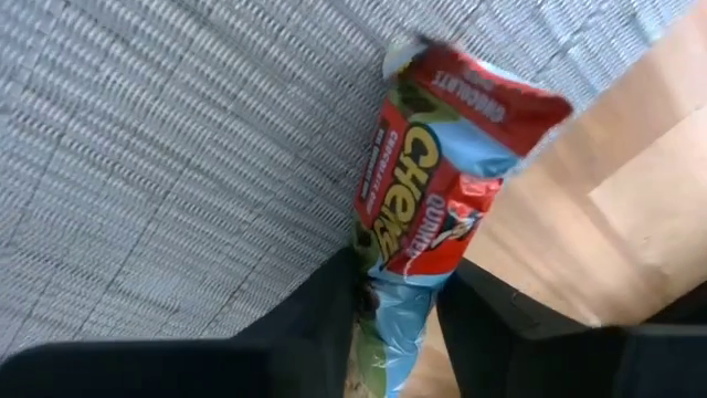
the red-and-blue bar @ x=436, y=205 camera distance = 0.073 m
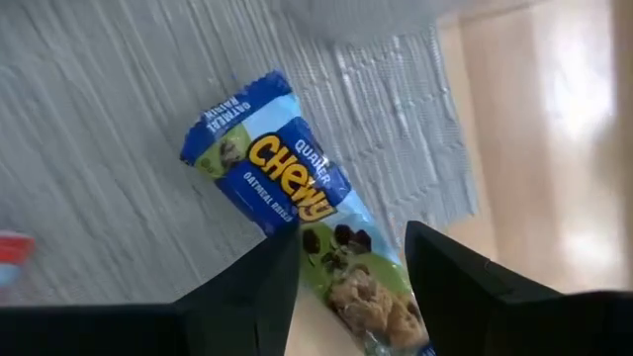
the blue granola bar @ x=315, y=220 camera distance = 0.104 m
